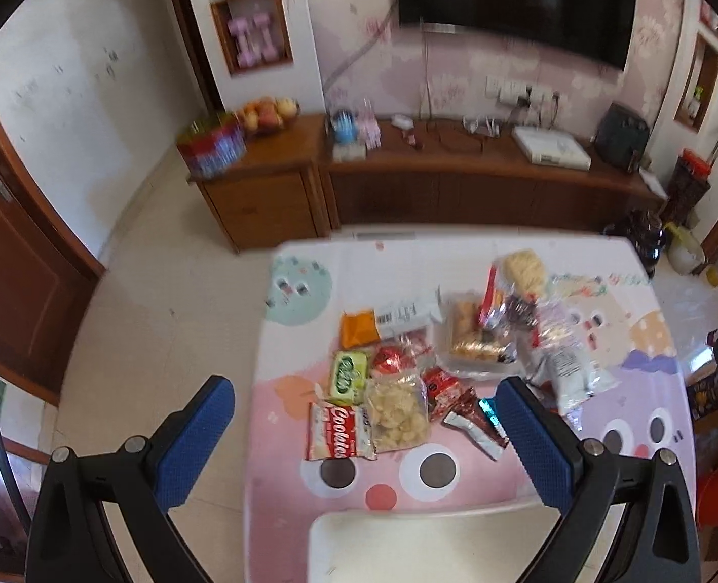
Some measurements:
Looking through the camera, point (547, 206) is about 117.4 centimeters away.
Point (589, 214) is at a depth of 116.6 centimeters.
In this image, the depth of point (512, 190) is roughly 112.9 centimeters.
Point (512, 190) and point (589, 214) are 48.1 centimeters apart.
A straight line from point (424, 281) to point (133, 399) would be 134.5 centimeters long.
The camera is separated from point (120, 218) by 166.2 centimeters.
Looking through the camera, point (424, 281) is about 43.4 centimeters away.
